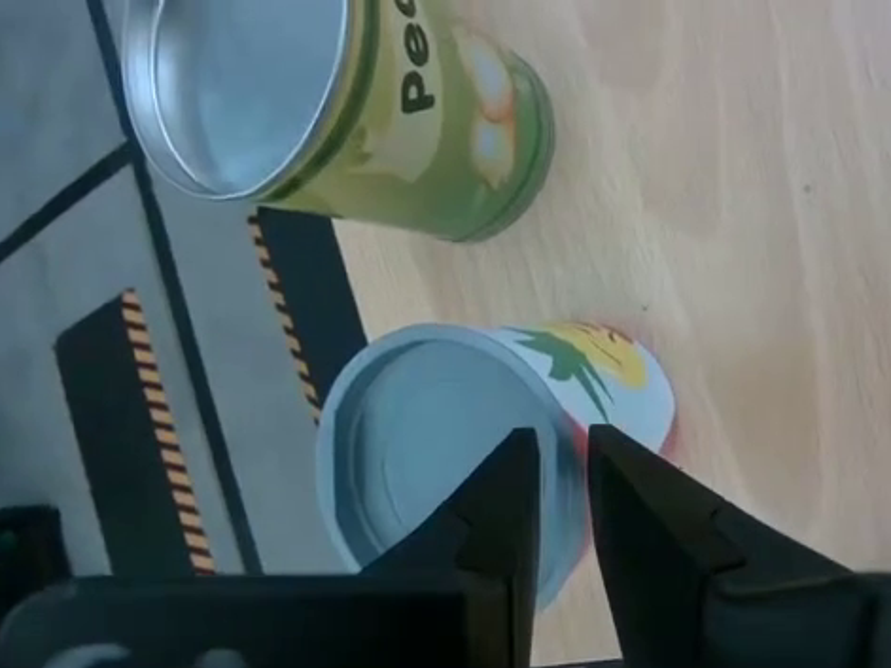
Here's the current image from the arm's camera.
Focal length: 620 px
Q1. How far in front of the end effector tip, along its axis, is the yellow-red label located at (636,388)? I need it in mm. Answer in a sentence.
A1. The remaining forward travel before the fingers are even with the yellow-red label located at (636,388) is 47 millimetres.

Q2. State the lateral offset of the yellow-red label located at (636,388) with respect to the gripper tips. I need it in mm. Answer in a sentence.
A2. I need to move sideways to line up with the yellow-red label located at (636,388), and the move is 24 millimetres right.

